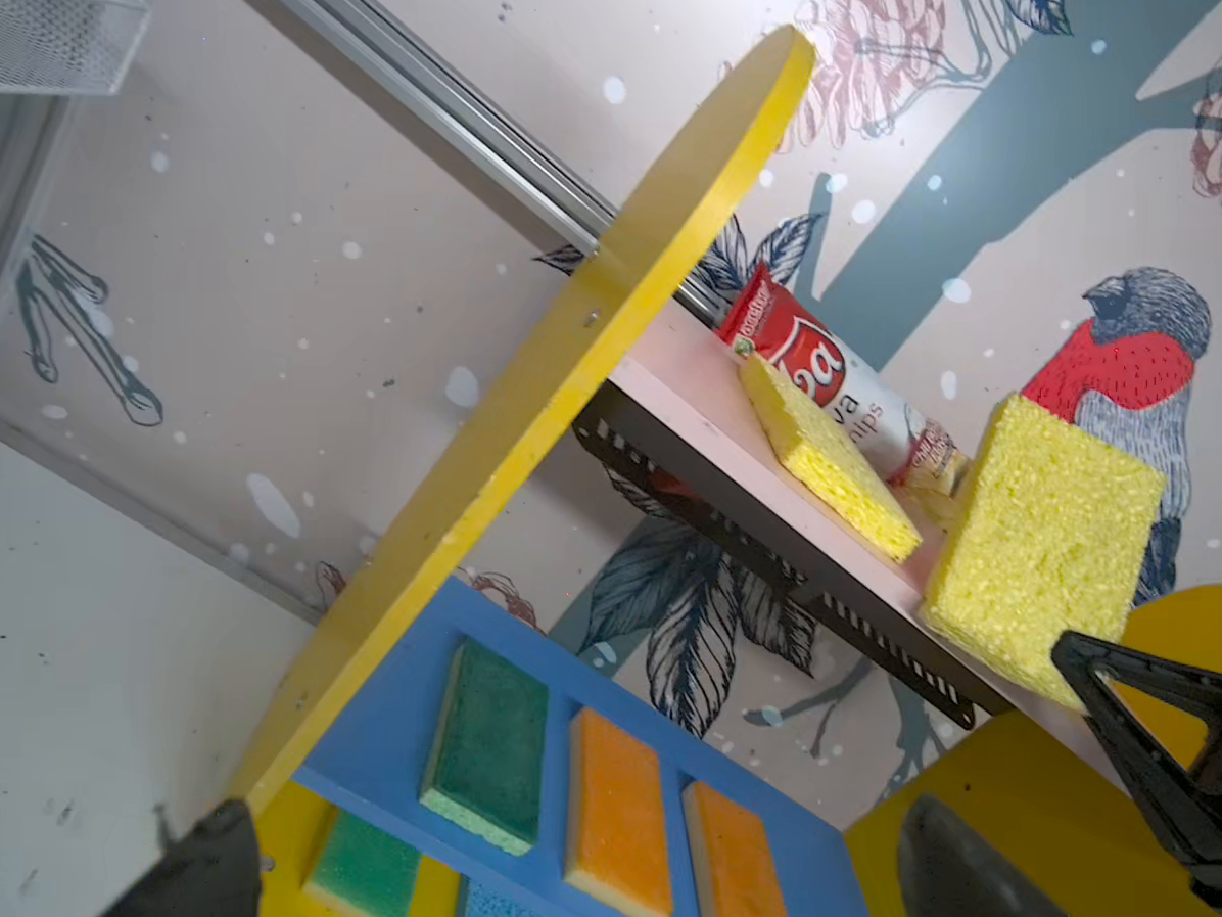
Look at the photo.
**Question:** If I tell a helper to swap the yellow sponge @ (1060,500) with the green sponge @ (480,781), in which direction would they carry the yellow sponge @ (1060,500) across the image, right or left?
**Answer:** left

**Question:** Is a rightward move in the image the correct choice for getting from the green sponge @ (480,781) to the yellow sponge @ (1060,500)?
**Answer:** yes

